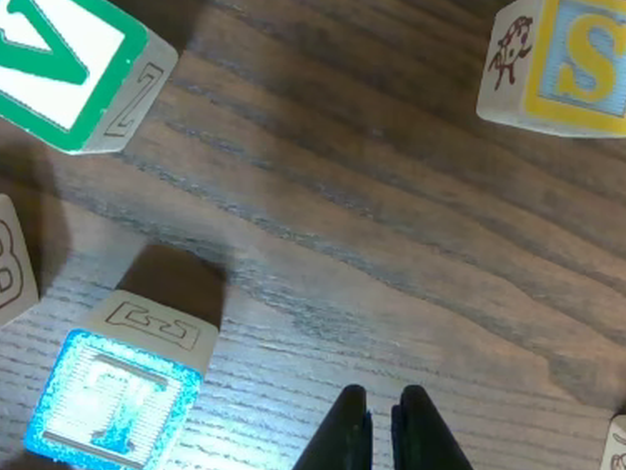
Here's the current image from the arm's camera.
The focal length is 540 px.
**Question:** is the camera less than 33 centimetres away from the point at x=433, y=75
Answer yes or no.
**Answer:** Yes.

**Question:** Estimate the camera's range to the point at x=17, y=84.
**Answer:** Around 11.1 centimetres.

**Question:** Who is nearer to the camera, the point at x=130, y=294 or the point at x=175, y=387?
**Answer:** The point at x=175, y=387.

